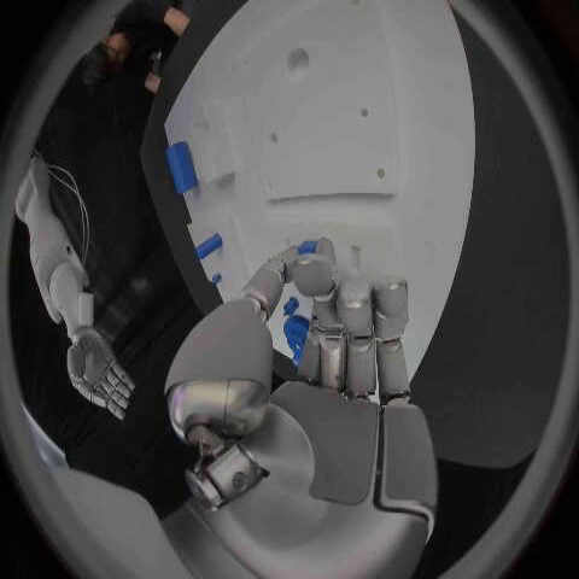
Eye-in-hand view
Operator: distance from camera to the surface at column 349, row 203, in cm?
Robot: 10.9 centimeters
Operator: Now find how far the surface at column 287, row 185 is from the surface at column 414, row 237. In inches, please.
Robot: 4.0 inches
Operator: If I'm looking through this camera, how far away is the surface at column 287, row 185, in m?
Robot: 0.122 meters
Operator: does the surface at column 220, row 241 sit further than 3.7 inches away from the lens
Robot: yes
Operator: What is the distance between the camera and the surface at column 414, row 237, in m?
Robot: 0.091 meters
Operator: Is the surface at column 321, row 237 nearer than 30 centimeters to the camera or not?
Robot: yes
